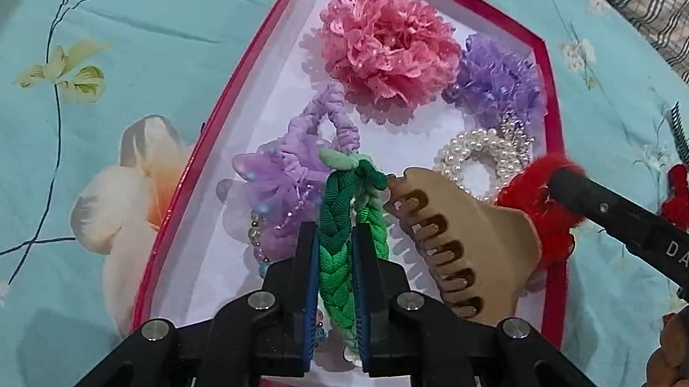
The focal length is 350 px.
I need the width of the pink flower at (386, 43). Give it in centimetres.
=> around 8.4 centimetres
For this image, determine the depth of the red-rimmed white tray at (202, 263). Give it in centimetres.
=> around 14.3 centimetres
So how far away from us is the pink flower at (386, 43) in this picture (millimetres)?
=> around 193 millimetres
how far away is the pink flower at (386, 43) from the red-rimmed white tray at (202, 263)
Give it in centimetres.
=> around 15.2 centimetres
